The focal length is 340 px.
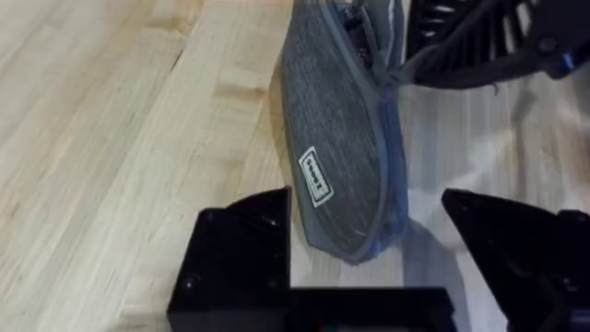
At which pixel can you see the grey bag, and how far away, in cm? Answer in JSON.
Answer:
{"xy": [341, 138], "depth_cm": 21.7}

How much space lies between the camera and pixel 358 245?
21.3 centimetres

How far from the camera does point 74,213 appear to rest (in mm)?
243

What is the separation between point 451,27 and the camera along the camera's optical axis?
0.527 feet

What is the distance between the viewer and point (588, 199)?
0.955ft

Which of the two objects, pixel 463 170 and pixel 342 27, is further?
pixel 463 170

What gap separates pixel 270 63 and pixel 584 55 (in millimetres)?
245

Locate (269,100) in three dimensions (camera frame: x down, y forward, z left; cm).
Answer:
(-6.2, 30.4, 2.1)

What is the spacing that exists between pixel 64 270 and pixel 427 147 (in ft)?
0.970

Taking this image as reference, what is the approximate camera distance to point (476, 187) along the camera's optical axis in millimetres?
285

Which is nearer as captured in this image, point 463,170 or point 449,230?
point 449,230

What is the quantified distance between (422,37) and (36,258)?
27.8cm

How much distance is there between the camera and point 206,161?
27.1cm

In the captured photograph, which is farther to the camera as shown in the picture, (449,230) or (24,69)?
(24,69)

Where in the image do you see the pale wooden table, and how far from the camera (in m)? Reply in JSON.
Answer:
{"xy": [110, 138], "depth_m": 0.272}

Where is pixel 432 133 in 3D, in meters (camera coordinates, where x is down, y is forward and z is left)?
(-0.033, 0.306, -0.128)

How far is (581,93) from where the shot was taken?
34.7 centimetres

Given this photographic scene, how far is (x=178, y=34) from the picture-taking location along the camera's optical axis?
0.329 metres

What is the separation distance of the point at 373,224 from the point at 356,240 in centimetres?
1.9
